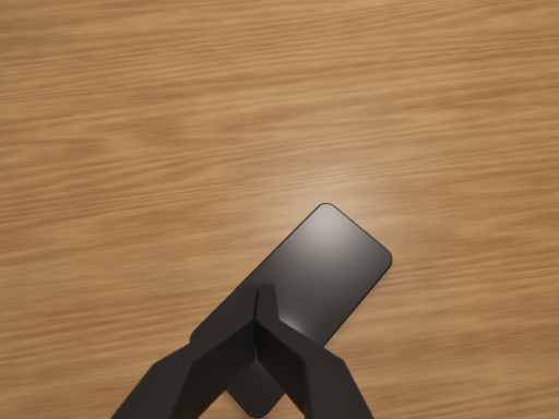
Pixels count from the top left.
Q: The phone at (307,290) — depth? A rough figure will do.
A: 25 centimeters.
Q: The point at (451,288) — depth? A rough figure will do.
A: Estimated at 26 centimeters.
Q: How much distance separates the camera from the point at (400,63)? A rough figure will do.
A: The depth is 35 centimeters.
Q: distance from camera to the point at (86,162)? A rough figure will do.
A: Its depth is about 30 centimeters.
Q: What is the distance between the phone at (307,290) and the point at (265,242), measured point to point? A rough figure will do.
A: roughly 5 centimeters
Q: If you stretched a string from the point at (438,212) straight to the point at (86,162), how long would it be? A rough figure will do.
A: About 31 centimeters, straight-line.
Q: How far off is the point at (265,242) from whoever took this picture? A rough figure will do.
A: 27 centimeters or so.
Q: I want to know how far the point at (500,167) is from the camera. A rough figure will do.
A: That's 30 centimeters.
